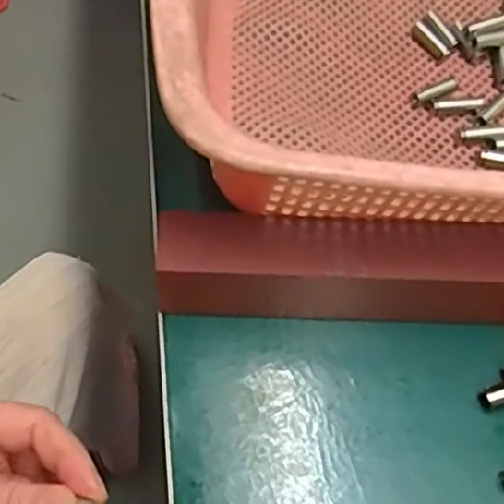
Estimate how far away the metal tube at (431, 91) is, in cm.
33.5
